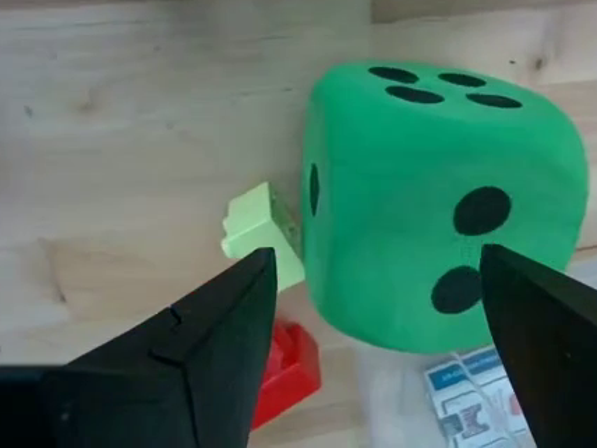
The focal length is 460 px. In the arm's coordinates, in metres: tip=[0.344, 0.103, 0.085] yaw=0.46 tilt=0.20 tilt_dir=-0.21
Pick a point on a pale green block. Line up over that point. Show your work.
Pale green block: at (258, 224)
Spot straight below the gripper: (375, 236)
Error right in the picture ≈ -0.033 m
Error up in the picture ≈ -0.020 m, ignoring height (the point only appears above the landing spot because of the viewpoint)
Picture right, in the arm's axes = (cos(yaw), sin(yaw)) = (cos(0.46), sin(0.46)) = (0.896, 0.444)
Picture up, in the arm's axes = (-sin(yaw), cos(yaw)) = (-0.444, 0.896)
Move = error right * picture right + error up * picture up = -0.033 * (0.896, 0.444) + (-0.020) * (-0.444, 0.896) = (-0.021, -0.033) m
Target = tip + move = (0.344, 0.103) + (-0.021, -0.033) = (0.323, 0.070) m
Length of the move = sqrt((-0.021)^2 + (-0.033)^2) = 0.039 m
Lined up before moving (within 0.02 m)? 0.039 >= 0.02, so no
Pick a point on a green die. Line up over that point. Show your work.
Green die: at (445, 155)
Spot straight below the gripper: (375, 236)
Error right in the picture ≈ 0.018 m
Error up in the picture ≈ 0.022 m
Picture right, in the arm's axes = (cos(yaw), sin(yaw)) = (cos(0.46), sin(0.46)) = (0.896, 0.444)
Picture up, in the arm's axes = (-sin(yaw), cos(yaw)) = (-0.444, 0.896)
Move = error right * picture right + error up * picture up = 0.018 * (0.896, 0.444) + 0.022 * (-0.444, 0.896) = (0.006, 0.028) m
Target = tip + move = (0.344, 0.103) + (0.006, 0.028) = (0.350, 0.131) m
Length of the move = sqrt(0.006^2 + 0.028^2) = 0.029 m
Lined up before moving (within 0.02 m)? 0.029 >= 0.02, so no
